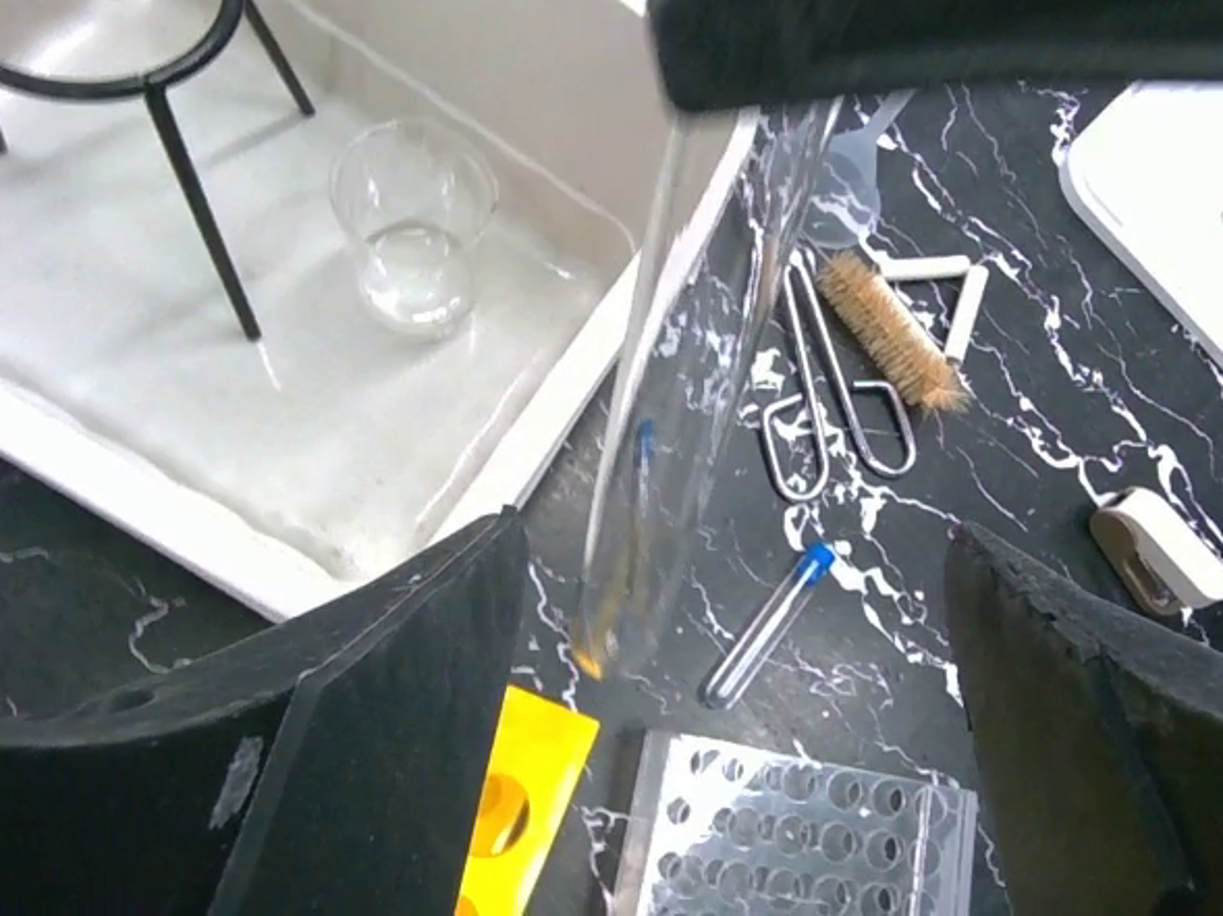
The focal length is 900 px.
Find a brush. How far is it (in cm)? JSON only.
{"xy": [877, 318], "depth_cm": 43.5}
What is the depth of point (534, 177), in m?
0.376
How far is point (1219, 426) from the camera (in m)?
0.511
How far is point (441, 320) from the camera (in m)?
0.379
